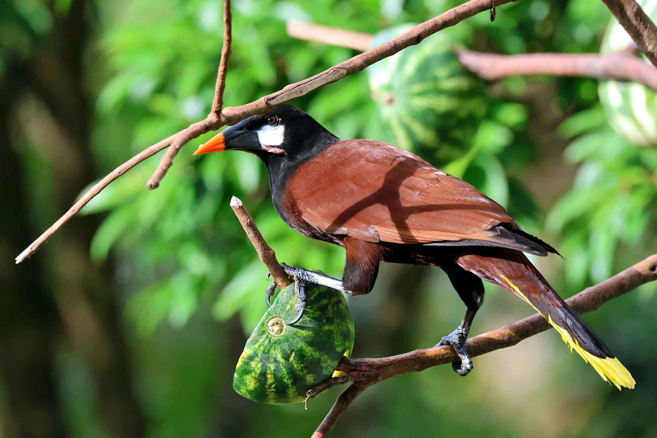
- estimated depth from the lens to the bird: 0.702 meters.
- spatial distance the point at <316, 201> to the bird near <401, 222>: 0.079 meters.
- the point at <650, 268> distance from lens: 0.803 meters.
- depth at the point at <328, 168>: 0.751 meters.
